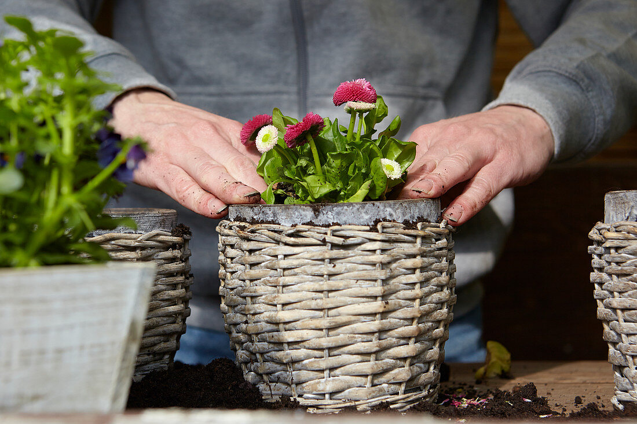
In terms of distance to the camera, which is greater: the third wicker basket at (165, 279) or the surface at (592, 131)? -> The surface at (592, 131)
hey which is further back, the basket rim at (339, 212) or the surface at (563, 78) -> The surface at (563, 78)
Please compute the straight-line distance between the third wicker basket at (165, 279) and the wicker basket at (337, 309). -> 0.163 m
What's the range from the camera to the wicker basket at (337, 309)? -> 0.586 m
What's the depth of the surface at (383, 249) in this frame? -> 0.587 m
